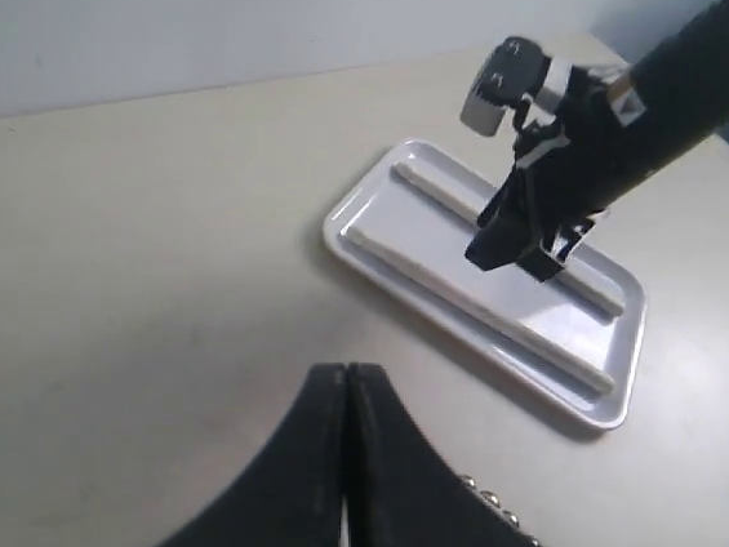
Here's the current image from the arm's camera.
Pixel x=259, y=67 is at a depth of 23.1 in.
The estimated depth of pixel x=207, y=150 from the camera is 20.0 in.
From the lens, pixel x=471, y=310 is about 19.5 in away.
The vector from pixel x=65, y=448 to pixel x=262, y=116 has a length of 12.9 in.
